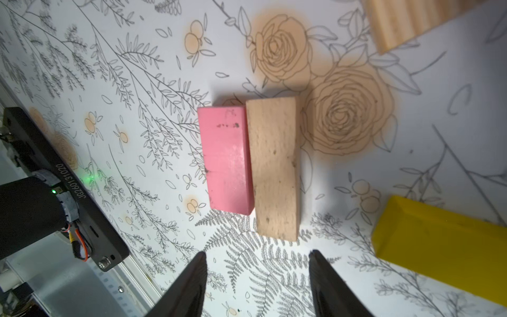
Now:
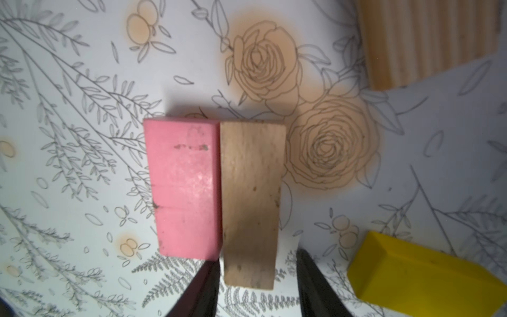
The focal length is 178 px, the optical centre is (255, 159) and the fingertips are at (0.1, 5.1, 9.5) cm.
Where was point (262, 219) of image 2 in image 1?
[282, 177]
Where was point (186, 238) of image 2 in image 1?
[226, 195]
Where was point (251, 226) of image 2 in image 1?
[274, 184]
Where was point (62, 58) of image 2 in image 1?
[149, 73]
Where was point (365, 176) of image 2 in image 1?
[382, 140]
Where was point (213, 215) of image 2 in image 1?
[245, 176]
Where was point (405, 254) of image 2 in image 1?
[426, 215]
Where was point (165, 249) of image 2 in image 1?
[213, 204]
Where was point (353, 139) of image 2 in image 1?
[366, 104]
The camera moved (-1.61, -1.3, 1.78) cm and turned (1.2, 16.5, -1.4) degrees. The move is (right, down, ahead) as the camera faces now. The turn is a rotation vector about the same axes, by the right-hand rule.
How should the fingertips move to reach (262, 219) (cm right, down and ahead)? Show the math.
Match in image 1: (282, 177)
Lens distortion: small
With the camera's turn undone = (282, 177) rotated by (-1.2, -16.5, 1.4) degrees = (230, 181)
Shift in y = 181 − 219 = -38 px
Pixels from centre = 181 − 159 = 22 px
Depth = (focal length × move down − pixels from centre × move ahead) / shift = (178 × (-1.3) − 22 × 1.78) / (-38) = (-231.4 − 39.16) / (-38) = -270.56 / (-38) = 7.1 cm
Right of the camera ≈ 0.3 cm
Down from the camera ≈ 2.2 cm
From the fingertips = (right, down, depth) − fingertips = (0.3, 2.2, 7.1) − (0.1, 5.1, 9.5) = (0.2, -2.9, -2.4) cm
Between the fingers? no
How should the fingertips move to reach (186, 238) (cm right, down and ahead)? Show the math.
Match in image 1: (226, 195)
Lens distortion: small
With the camera's turn undone = (226, 195) rotated by (-1.2, -16.5, 1.4) degrees = (168, 201)
Shift in y = 201 − 238 = -37 px
Pixels from centre = 201 − 159 = 42 px
Depth = (focal length × move down − pixels from centre × move ahead) / shift = (178 × (-1.3) − 42 × 1.78) / (-37) = (-231.4 − 74.76) / (-37) = -306.16 / (-37) = 8.3 cm
Right of the camera ≈ -3.3 cm
Down from the camera ≈ 3.4 cm
From the fingertips = (right, down, depth) − fingertips = (-3.3, 3.4, 8.3) − (0.1, 5.1, 9.5) = (-3.4, -1.7, -1.2) cm
Between the fingers? no
